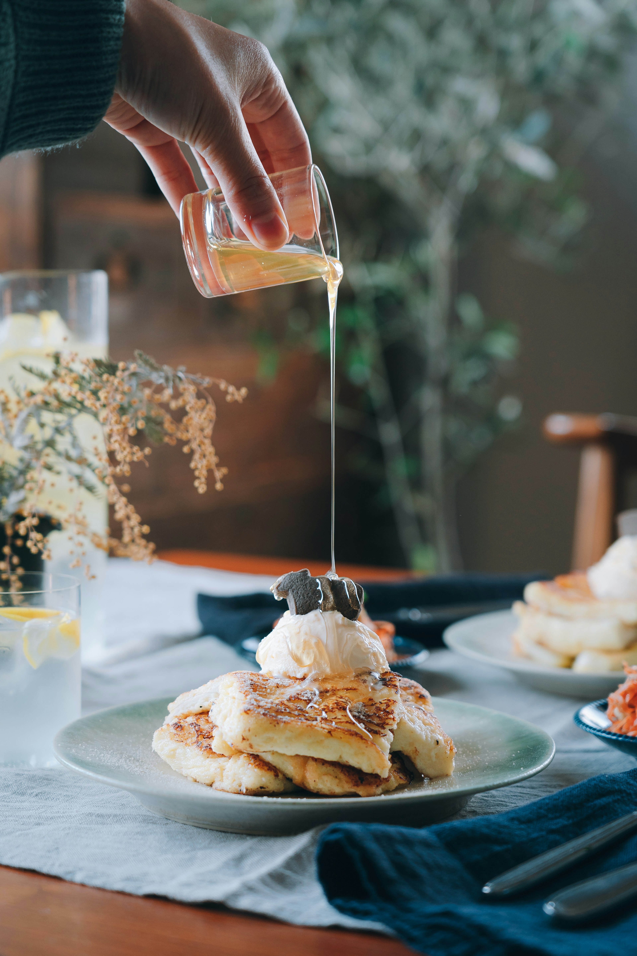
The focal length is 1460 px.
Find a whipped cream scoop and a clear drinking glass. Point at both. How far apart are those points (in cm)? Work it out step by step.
Whipped cream scoop: pixel (320, 646), depth ≈ 75.8 cm
Clear drinking glass: pixel (244, 259), depth ≈ 82.1 cm
Difference across the image ≈ 21.5 cm
Depth difference = 82.1 - 75.8 = 6.3 cm
Straight-line distance = √(difference across the image² + depth difference²) = √(21.5² + 6.3²) = 22.4 cm
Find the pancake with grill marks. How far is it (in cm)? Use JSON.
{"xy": [311, 717], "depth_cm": 70.2}
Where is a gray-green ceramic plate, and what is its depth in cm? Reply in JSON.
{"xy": [295, 813], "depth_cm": 68.5}
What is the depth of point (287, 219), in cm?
79.8
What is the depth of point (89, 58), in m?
0.736
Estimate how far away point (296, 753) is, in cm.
69.2
